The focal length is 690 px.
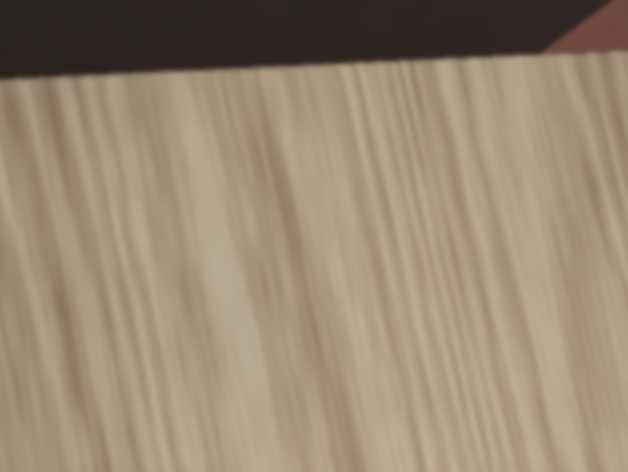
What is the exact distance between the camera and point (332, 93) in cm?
25.2

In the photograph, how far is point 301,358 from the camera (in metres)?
0.219

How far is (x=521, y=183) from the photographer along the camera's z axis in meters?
0.275

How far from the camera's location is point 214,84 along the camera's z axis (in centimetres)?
23.4

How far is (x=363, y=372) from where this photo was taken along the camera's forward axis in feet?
0.745

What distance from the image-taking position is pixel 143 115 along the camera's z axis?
22.0cm

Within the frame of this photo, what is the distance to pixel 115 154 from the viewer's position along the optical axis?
21.3 cm

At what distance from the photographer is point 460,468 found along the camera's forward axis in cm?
23.2
